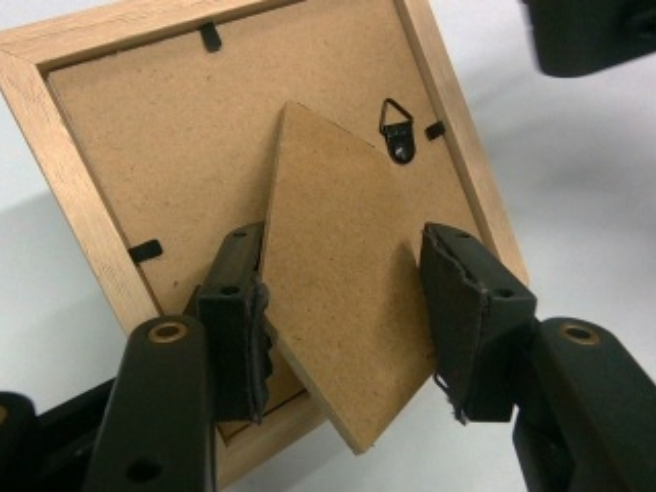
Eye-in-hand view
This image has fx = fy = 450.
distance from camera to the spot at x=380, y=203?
10.7 cm.

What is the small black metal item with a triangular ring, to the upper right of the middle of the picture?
A picture hanger

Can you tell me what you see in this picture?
My black gripper fingers are on either side of a brown fiberboard piece on the back of a light wooden picture frame, which lies on a pale surface.

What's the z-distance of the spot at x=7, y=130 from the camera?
19.4 cm.

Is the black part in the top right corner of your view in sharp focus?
No, it looks blurry.

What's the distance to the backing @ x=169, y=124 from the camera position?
9.9 cm.

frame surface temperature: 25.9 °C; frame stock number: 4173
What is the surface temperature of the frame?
The frame's surface temperature is 25.9 °C.

